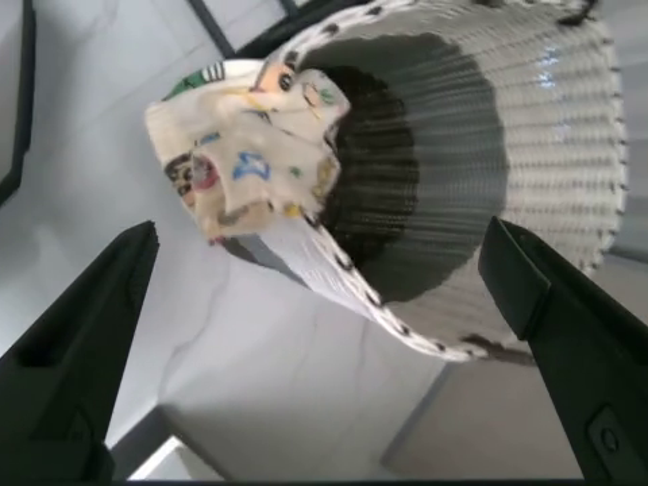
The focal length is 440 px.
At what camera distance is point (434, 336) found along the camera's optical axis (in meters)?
0.395

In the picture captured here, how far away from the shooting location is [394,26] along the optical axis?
40.0 centimetres

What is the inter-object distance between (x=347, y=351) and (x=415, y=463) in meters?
0.346

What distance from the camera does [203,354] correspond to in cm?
74.2

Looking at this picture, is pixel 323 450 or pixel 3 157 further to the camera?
pixel 323 450

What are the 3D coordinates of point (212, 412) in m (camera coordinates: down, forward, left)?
(0.306, 0.771, 0.201)

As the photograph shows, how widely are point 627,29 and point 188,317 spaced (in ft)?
3.278

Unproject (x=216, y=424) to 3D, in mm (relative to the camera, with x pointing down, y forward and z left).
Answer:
(332, 781, 196)

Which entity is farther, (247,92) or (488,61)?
(488,61)

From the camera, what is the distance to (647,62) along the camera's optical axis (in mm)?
909

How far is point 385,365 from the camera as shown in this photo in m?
1.017

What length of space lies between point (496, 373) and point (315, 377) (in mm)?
493

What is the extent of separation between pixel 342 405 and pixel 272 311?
0.305 metres

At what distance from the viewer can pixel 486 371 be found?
1.125 metres

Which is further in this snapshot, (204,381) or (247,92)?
(204,381)

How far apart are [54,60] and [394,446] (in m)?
1.054

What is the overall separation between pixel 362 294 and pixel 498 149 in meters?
0.419

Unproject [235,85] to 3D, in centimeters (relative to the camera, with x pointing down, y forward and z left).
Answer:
(-9.1, 24.9, 5.1)

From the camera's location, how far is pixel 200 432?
0.762m

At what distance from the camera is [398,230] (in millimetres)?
750

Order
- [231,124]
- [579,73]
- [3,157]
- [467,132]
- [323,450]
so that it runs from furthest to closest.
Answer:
1. [323,450]
2. [467,132]
3. [579,73]
4. [3,157]
5. [231,124]

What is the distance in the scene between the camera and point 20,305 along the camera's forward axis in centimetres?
56.8

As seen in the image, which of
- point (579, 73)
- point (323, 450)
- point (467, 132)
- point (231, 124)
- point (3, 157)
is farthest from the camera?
point (323, 450)
